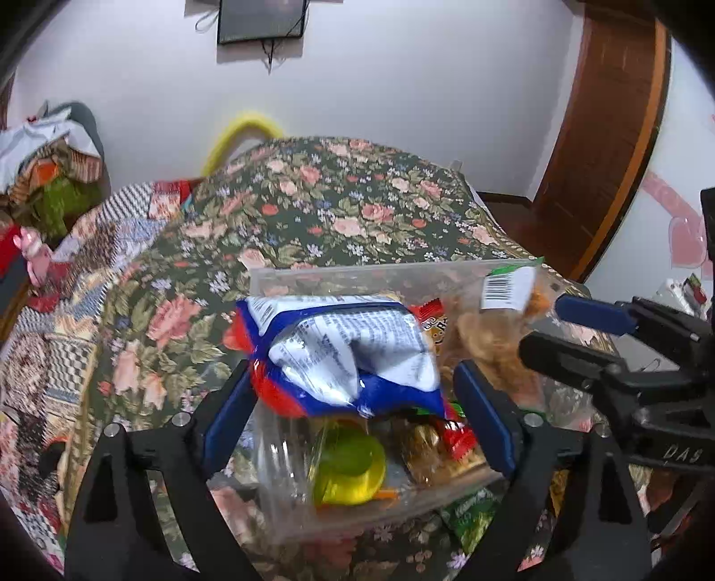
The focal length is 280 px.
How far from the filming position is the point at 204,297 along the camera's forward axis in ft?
0.789

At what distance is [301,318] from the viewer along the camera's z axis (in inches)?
3.92

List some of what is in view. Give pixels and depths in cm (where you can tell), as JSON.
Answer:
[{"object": "clear plastic bin", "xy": [313, 273]}, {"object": "yellow-green jelly cup", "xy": [349, 465], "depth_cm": 11.4}, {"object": "floral bedspread", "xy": [340, 210], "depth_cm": 46.4}]

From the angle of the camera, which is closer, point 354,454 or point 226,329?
point 354,454

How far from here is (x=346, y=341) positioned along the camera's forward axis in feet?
0.318

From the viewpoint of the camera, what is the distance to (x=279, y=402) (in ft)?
0.291

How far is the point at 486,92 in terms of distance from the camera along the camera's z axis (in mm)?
1241

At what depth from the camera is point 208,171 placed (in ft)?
4.028

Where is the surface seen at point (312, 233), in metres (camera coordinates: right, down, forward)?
(-0.071, -0.084, 0.408)

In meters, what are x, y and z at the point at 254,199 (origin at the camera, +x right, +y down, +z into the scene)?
(-0.170, -0.146, 0.413)

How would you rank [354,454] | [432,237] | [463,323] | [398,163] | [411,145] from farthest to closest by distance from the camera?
1. [411,145]
2. [398,163]
3. [432,237]
4. [463,323]
5. [354,454]

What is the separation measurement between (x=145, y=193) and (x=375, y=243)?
77.9cm

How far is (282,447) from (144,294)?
25.0 cm

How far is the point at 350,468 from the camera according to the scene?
0.114m

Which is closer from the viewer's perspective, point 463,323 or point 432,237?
point 463,323

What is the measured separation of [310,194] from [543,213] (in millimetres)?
2105

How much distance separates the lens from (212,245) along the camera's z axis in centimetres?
35.2

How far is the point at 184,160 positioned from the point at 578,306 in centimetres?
160.7
